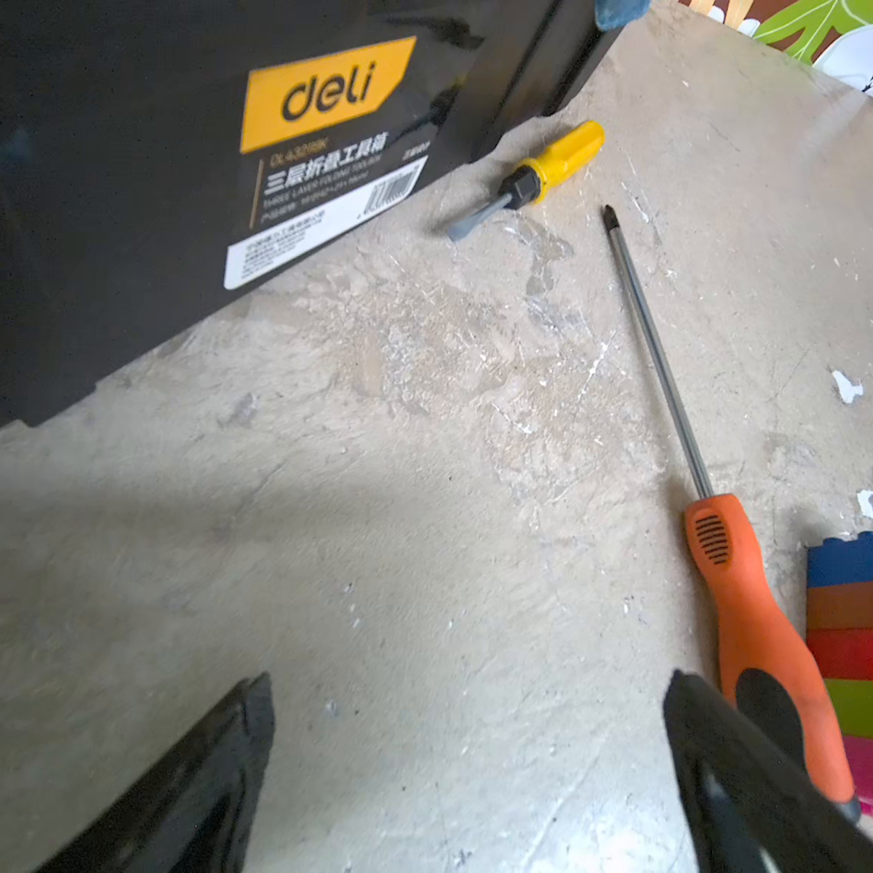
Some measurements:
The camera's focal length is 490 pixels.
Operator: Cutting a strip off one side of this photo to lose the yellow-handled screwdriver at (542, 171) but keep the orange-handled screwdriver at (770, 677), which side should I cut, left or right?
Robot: left
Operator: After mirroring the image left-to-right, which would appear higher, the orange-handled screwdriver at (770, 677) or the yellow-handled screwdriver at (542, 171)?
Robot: the yellow-handled screwdriver
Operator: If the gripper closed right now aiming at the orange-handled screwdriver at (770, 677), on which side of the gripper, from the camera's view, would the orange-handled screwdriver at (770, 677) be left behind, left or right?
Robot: right
